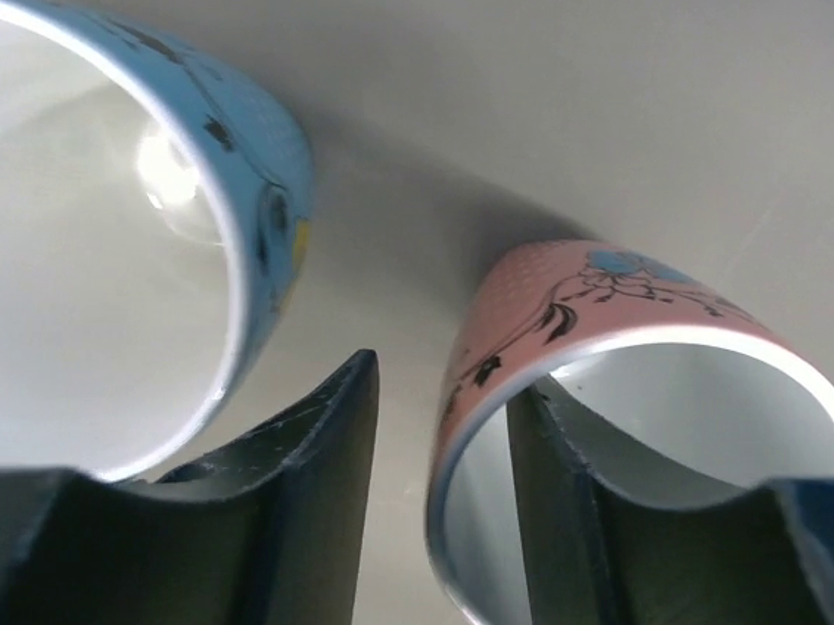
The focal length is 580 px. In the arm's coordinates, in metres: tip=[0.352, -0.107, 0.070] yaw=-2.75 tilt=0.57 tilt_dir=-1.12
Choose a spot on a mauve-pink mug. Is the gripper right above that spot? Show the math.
Mauve-pink mug: at (590, 307)
Spot straight below the gripper: (442, 361)
Gap right in the image ≈ 0.029 m
Gap up in the image ≈ 0.028 m
Image right, in the arm's axes = (cos(yaw), sin(yaw)) = (cos(-2.75), sin(-2.75)) = (-0.924, -0.382)
Image up, in the arm's axes = (-sin(yaw), cos(yaw)) = (0.382, -0.924)
Move = gap right × image right + gap up × image up = 0.029 × (-0.924, -0.382) + 0.028 × (0.382, -0.924) = (-0.016, -0.037) m
Goal = tip + move = (0.352, -0.107) + (-0.016, -0.037) = (0.336, -0.144) m
Length of the move = √((-0.016)² + (-0.037)²) = 0.040 m
Lined up (within 0.02 m)? 0.040 ≥ 0.02, so no
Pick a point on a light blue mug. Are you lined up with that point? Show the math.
Light blue mug: at (151, 176)
Spot straight below the gripper: (442, 361)
Gap right in the image ≈ -0.097 m
Gap up in the image ≈ 0.041 m
Image right, in the arm's axes = (cos(yaw), sin(yaw)) = (cos(-2.75), sin(-2.75)) = (-0.924, -0.382)
Image up, in the arm's axes = (-sin(yaw), cos(yaw)) = (0.382, -0.924)
Move = gap right × image right + gap up × image up = -0.097 × (-0.924, -0.382) + 0.041 × (0.382, -0.924) = (0.105, -0.001) m
Goal = tip + move = (0.352, -0.107) + (0.105, -0.001) = (0.457, -0.108) m
Length of the move = √(0.105² + (-0.001)²) = 0.105 m
Lined up (within 0.02 m)? 0.105 ≥ 0.02, so no
